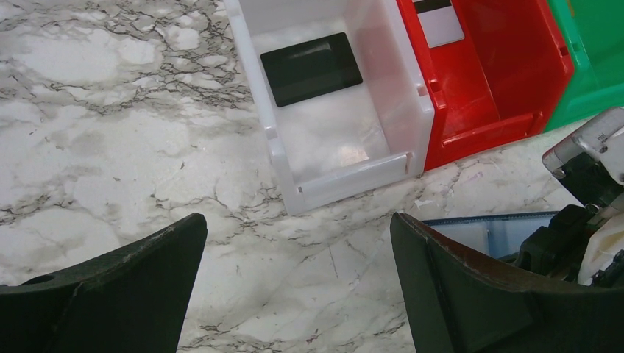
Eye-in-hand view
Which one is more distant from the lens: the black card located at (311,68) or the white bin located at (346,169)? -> the black card
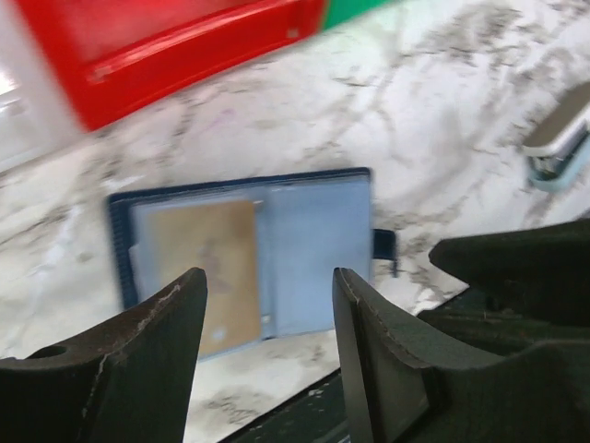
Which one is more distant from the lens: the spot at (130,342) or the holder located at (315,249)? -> the holder located at (315,249)
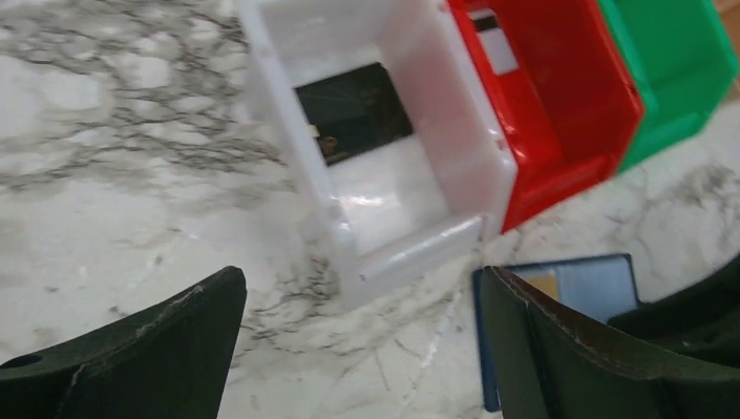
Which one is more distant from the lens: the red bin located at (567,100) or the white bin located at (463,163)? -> the red bin
